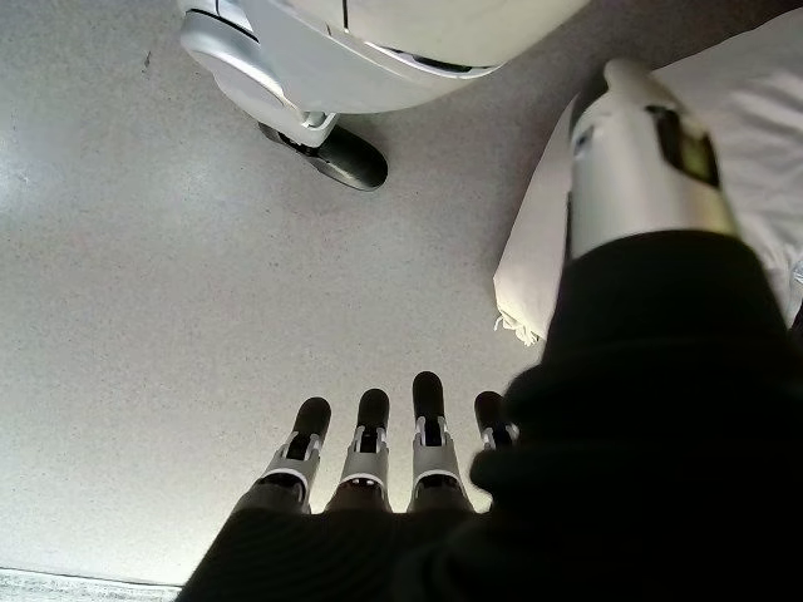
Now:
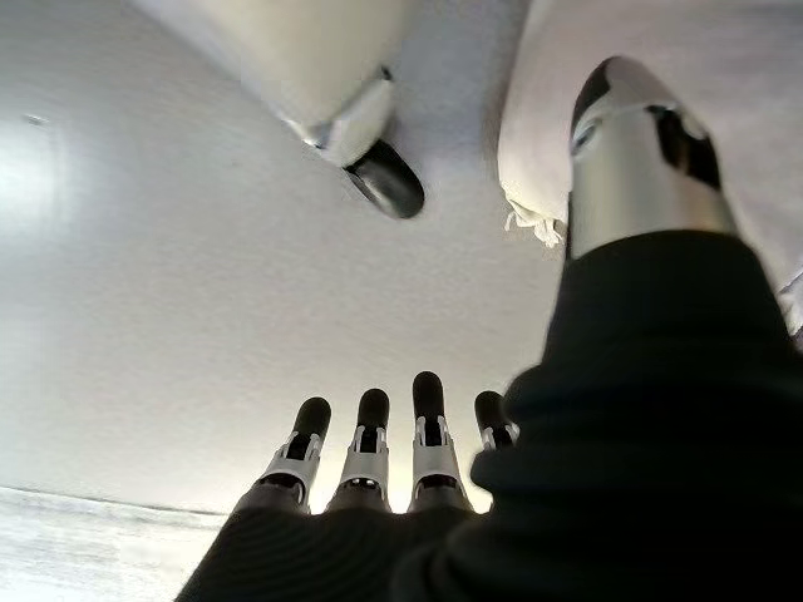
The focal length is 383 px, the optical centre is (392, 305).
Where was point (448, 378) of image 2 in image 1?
hidden
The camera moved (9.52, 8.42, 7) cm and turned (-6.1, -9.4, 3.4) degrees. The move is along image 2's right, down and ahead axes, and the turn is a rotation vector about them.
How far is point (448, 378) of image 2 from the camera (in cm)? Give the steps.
Match in image 1: hidden, so can't triangulate
Depth ≈ 56.6 cm
